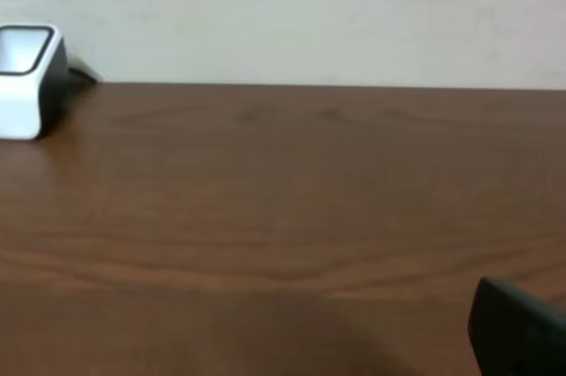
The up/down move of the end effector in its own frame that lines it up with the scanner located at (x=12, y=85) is 6.2 cm down.
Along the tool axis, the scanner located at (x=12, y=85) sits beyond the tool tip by 37.9 cm.
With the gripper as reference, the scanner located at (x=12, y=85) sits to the left.
